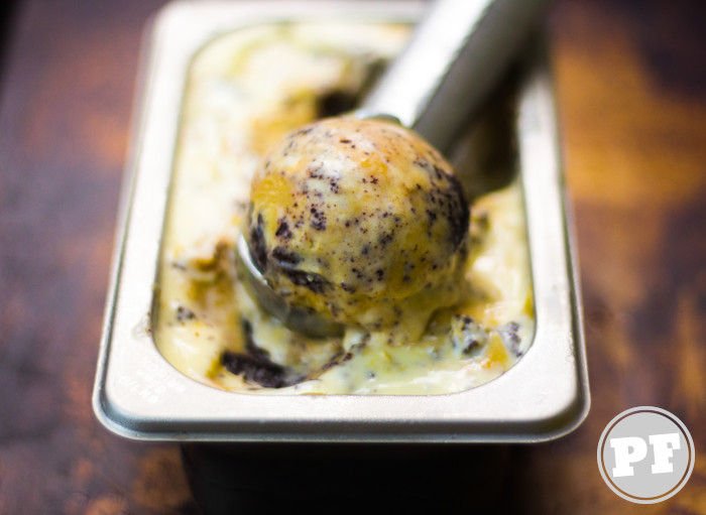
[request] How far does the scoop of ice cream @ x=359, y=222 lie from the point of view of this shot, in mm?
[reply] 345 mm
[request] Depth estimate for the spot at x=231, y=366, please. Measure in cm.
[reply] 35.5 cm
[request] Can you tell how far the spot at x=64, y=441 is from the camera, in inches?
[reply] 15.5 in
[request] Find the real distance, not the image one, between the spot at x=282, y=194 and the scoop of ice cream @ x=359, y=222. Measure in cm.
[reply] 2.0 cm
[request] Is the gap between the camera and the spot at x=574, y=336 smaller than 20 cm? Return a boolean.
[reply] false
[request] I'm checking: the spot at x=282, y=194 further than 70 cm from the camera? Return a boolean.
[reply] false
